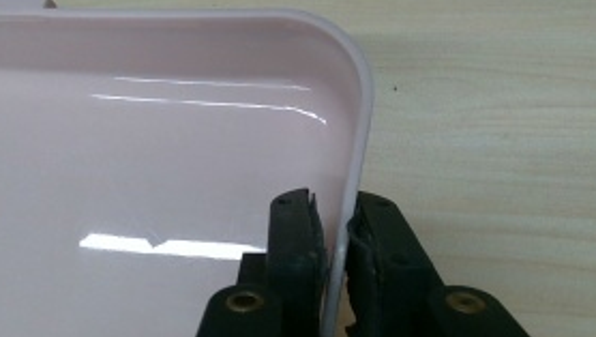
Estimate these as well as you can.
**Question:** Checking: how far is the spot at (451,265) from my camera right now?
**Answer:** ~182 millimeters

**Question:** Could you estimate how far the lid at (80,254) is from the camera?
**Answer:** ~175 millimeters

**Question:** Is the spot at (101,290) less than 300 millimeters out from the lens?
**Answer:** yep

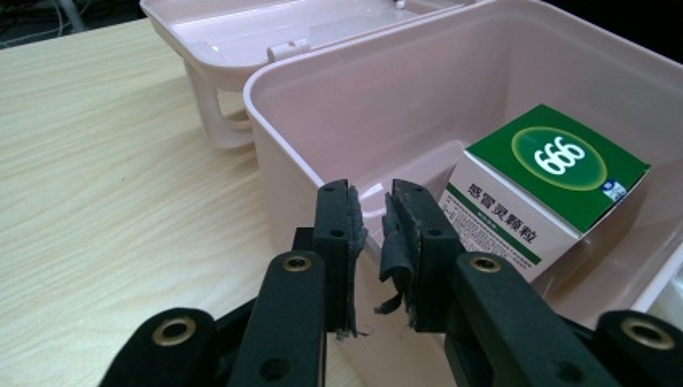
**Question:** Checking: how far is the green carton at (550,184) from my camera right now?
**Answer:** ~195 millimeters

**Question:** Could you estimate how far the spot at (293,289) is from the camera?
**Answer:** ~63 millimeters

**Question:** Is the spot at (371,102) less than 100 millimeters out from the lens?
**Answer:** nope

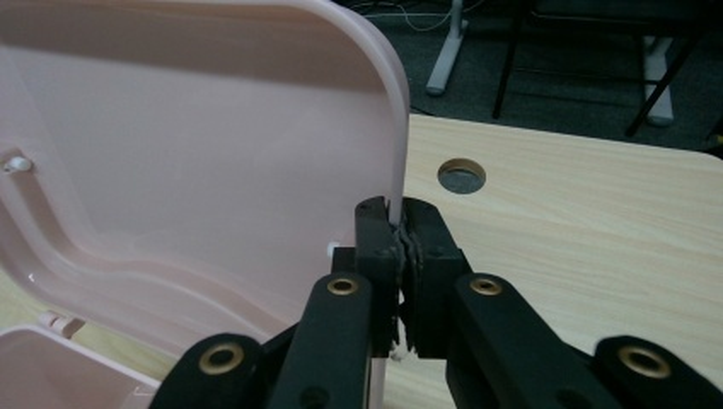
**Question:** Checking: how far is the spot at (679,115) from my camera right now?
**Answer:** ~1257 millimeters

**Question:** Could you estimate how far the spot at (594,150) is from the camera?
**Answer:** ~388 millimeters

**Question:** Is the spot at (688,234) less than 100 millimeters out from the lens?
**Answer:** nope

